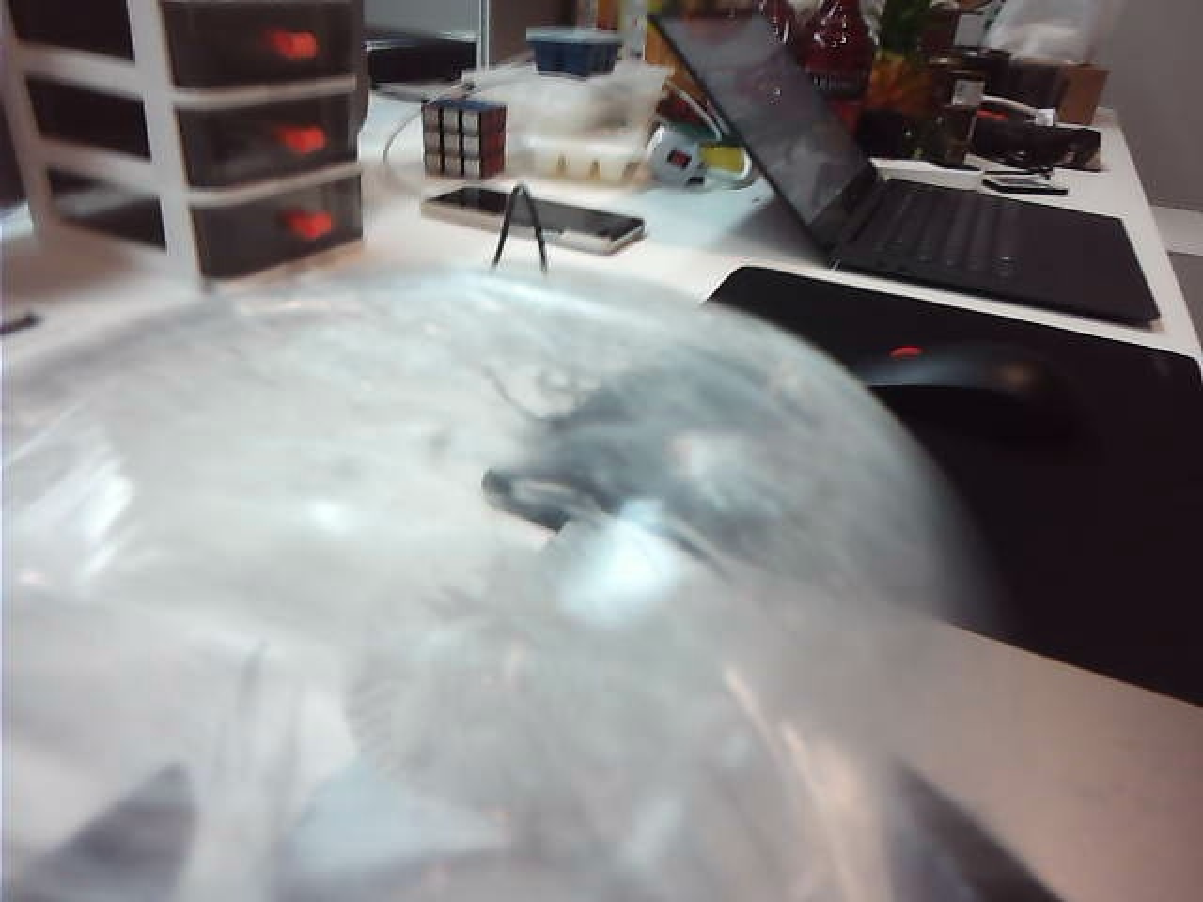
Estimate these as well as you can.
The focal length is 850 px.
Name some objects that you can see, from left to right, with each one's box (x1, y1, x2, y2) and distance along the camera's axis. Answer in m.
- plastic drawer organizer: [2, 0, 361, 278], 0.451 m
- clear plastic dome: [4, 271, 981, 902], 0.269 m
- smartphone: [421, 186, 645, 254], 0.632 m
- rubik's cube: [423, 100, 506, 179], 0.760 m
- blue plastic container: [526, 26, 622, 77], 0.815 m
- black laptop: [652, 15, 1160, 323], 0.669 m
- black mouse pad: [711, 269, 1203, 705], 0.329 m
- red bottle: [797, 0, 874, 133], 0.873 m
- black computer mouse: [853, 342, 1077, 440], 0.398 m
- smartphone: [983, 175, 1068, 195], 0.943 m
- cardboard box: [1058, 64, 1109, 124], 1.430 m

